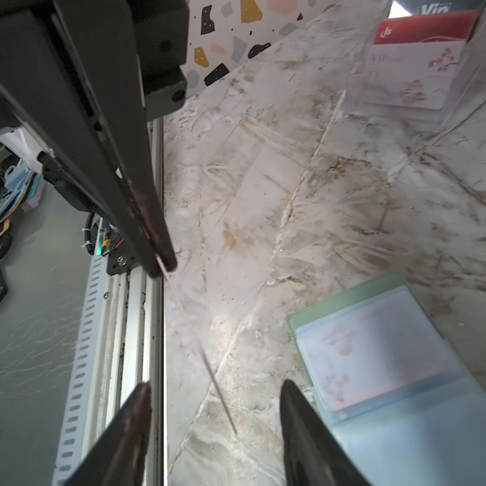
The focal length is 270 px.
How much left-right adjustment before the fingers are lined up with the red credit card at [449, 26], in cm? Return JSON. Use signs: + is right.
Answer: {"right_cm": 22.9}
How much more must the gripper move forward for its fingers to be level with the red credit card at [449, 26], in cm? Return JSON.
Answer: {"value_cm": 25.7}
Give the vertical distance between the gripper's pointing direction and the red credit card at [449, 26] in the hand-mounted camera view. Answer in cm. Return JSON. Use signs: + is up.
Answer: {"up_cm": 14.2}
